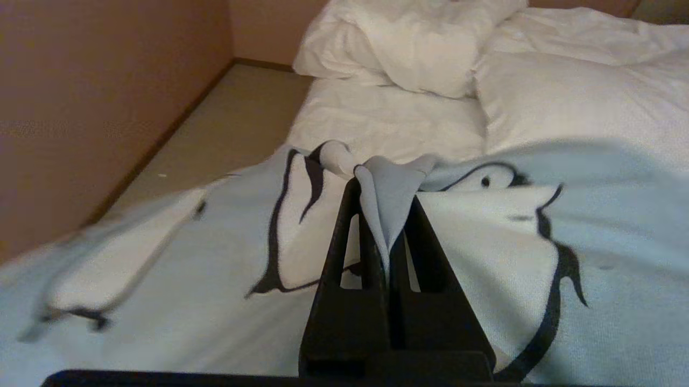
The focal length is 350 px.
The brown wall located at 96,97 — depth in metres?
1.2 m
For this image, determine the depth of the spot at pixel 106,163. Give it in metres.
1.3 m
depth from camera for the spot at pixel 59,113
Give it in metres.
1.0 m
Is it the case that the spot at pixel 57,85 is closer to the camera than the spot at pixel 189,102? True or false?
true
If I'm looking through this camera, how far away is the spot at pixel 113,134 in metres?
1.3 m
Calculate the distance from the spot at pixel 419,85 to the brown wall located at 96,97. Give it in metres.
1.1 m
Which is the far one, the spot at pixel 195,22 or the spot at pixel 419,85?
the spot at pixel 195,22
